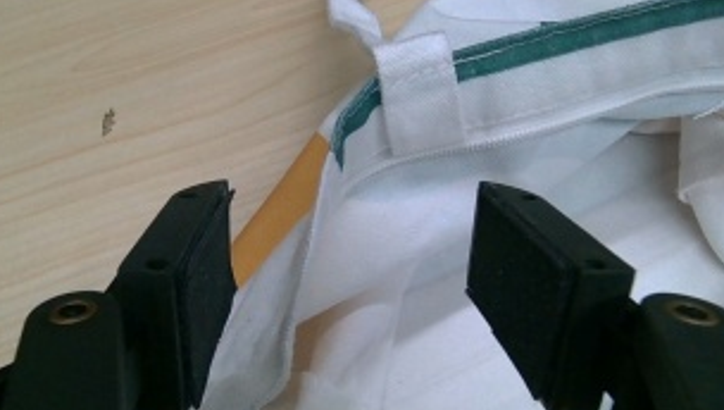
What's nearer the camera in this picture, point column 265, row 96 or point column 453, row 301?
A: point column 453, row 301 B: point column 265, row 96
A: point column 453, row 301
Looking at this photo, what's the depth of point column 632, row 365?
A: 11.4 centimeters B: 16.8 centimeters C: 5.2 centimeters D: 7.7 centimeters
D: 7.7 centimeters
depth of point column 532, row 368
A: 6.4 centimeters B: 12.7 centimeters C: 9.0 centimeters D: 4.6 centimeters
C: 9.0 centimeters
